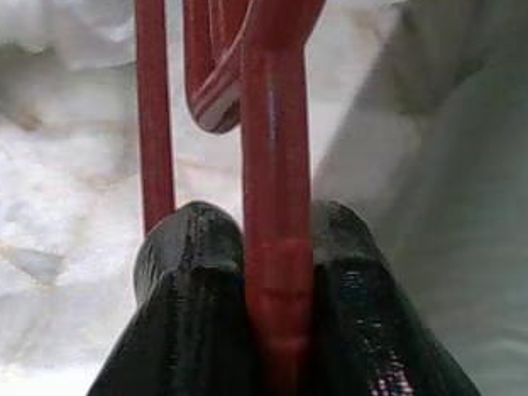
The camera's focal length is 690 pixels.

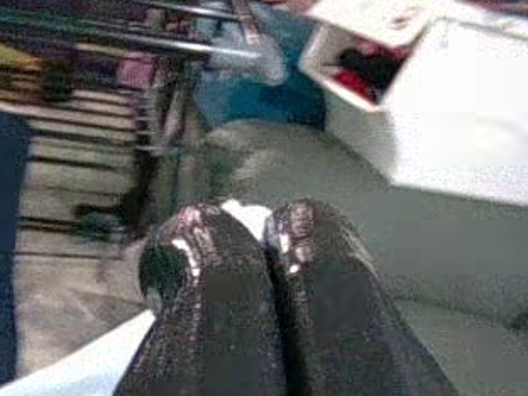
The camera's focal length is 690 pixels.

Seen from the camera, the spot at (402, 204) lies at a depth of 102.0 cm.
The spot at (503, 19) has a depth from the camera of 97.2 cm.
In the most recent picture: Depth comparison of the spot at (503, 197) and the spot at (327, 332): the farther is the spot at (503, 197).
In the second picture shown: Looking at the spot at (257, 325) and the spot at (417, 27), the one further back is the spot at (417, 27).
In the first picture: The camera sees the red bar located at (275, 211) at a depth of 6.8 cm.
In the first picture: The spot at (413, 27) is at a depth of 94.1 cm.
